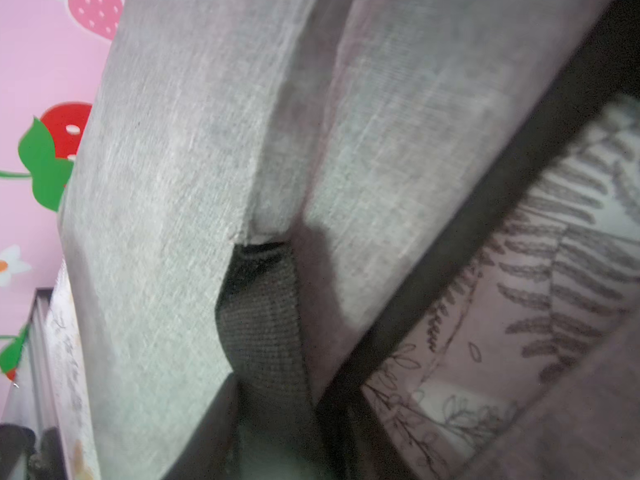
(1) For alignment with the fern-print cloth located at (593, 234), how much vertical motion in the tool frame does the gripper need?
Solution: 6.1 centimeters up
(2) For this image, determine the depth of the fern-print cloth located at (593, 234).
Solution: ~5.9 centimeters
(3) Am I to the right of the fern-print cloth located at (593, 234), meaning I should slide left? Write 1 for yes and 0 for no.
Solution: 0
